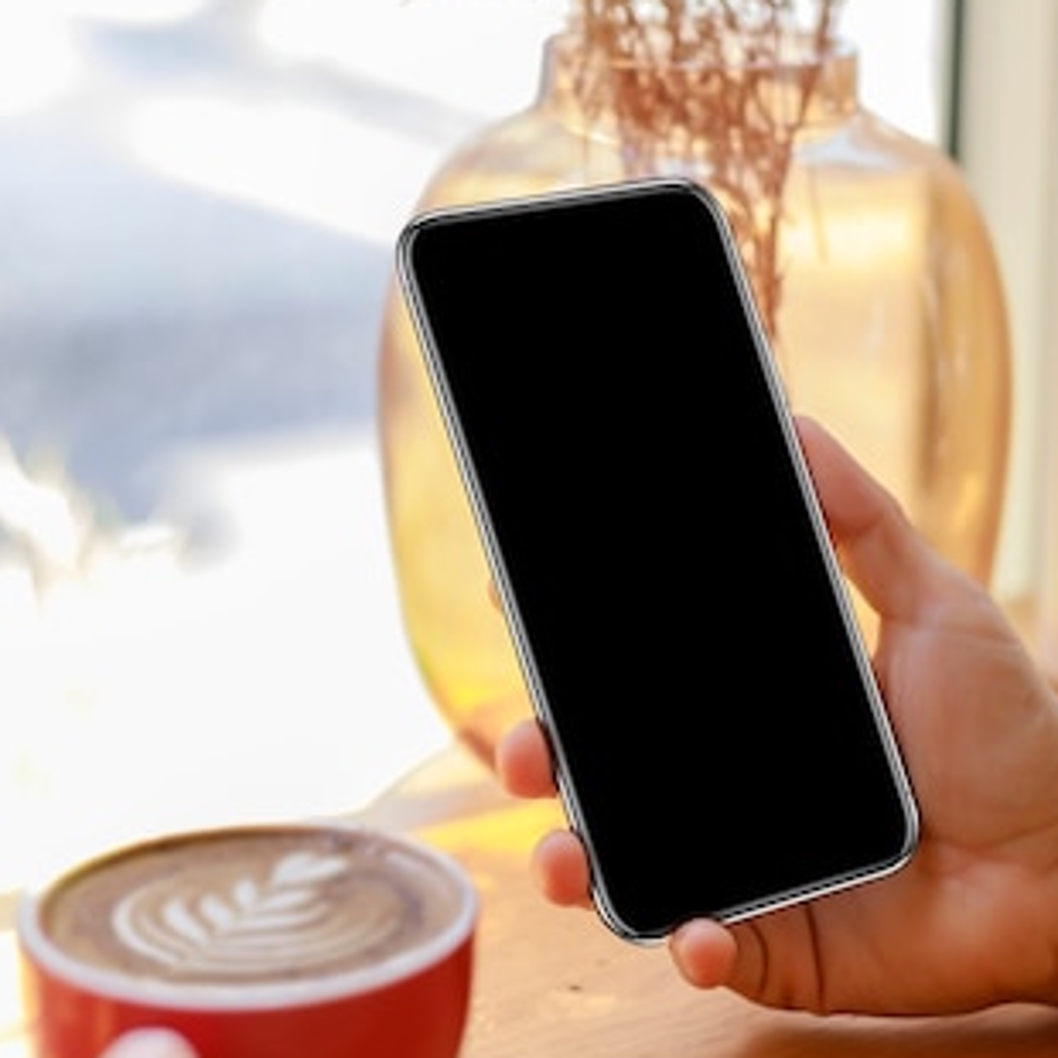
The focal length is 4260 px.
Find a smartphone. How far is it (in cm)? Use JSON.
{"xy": [656, 554], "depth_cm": 89.2}
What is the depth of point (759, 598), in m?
0.903
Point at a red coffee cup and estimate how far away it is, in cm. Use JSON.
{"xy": [271, 1028], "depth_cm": 75.1}
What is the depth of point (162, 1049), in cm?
73.8
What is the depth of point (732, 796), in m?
0.889
